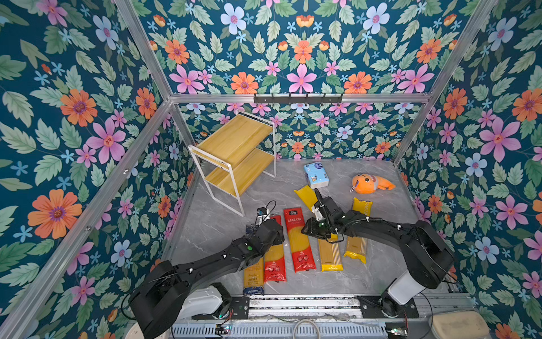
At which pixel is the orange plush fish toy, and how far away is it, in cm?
(364, 183), 101.8 cm
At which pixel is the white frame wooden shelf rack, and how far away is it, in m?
(241, 149), 0.815 m
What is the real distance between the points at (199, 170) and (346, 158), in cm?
82.7
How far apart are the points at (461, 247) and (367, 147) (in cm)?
63.6
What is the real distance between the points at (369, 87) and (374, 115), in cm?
16.7
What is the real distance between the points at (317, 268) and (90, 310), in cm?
73.8
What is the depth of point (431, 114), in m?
0.97
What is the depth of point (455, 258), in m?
0.48
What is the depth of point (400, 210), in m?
1.02
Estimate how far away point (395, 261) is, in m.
0.87
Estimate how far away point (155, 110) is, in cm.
88.3
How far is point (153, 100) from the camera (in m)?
0.88
